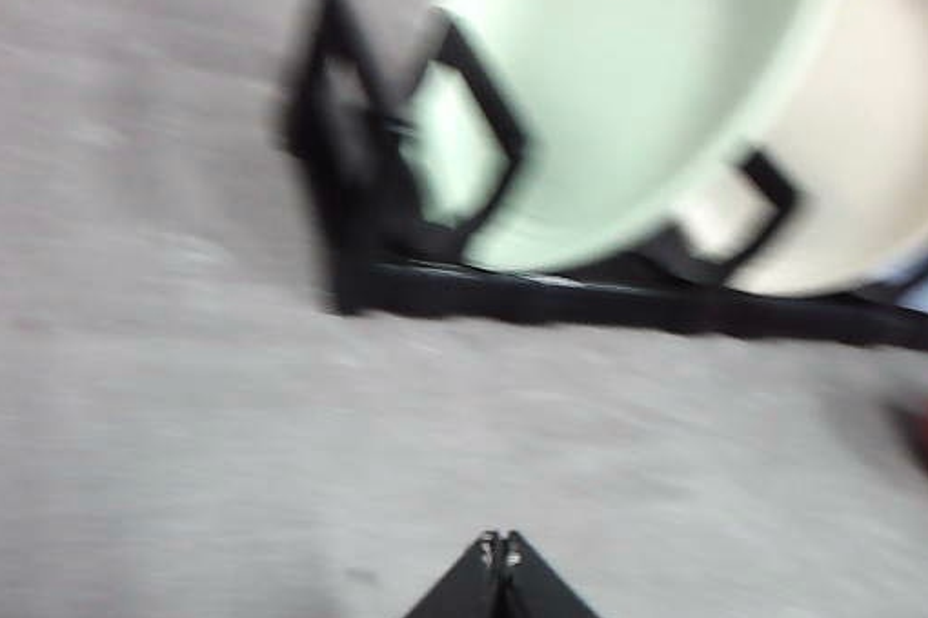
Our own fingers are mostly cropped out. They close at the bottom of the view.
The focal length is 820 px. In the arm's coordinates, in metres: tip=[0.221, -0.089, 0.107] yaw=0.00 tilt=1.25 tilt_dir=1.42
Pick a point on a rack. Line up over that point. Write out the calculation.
Rack: pixel (632, 291)
Where the gripper would land: below the picture
Offset right in the picture ~ 0.094 m
Offset up in the picture ~ 0.234 m
Picture right, in the arm's axes = (cos(yaw), sin(yaw)) = (cos(0.00), sin(0.00)) = (1.000, 0.000)
Picture up, in the arm's axes = (-sin(yaw), cos(yaw)) = (0.000, 1.000)
Move = offset right * picture right + offset up * picture up = 0.094 * (1.000, 0.000) + 0.234 * (0.000, 1.000) = (0.094, 0.234) m
Target = tip + move = (0.221, -0.089) + (0.094, 0.234) = (0.315, 0.145) m
Length of the move = sqrt(0.094**2 + 0.234**2) = 0.252 m
Already lined up (within 0.02 m)? 0.252 >= 0.02, so no
